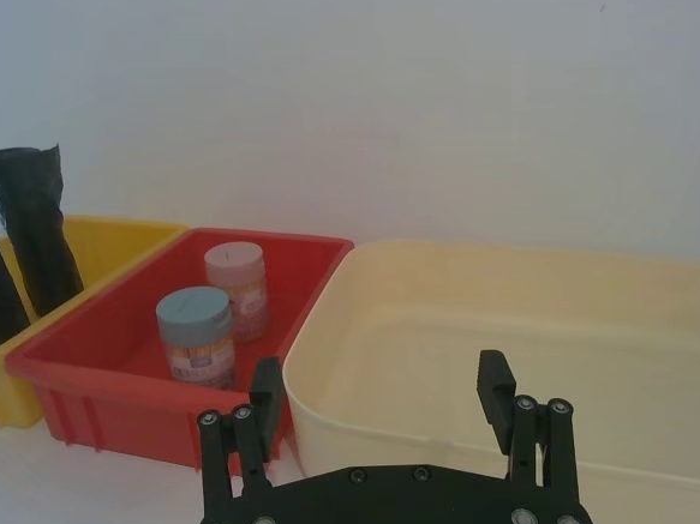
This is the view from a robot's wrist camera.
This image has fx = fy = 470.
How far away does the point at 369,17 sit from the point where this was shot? 0.430 m
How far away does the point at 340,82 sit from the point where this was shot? 0.467 m
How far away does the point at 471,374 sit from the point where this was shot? 0.385 m
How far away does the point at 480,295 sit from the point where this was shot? 0.448 m
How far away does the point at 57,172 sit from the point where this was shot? 0.429 m
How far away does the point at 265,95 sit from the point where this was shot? 0.493 m
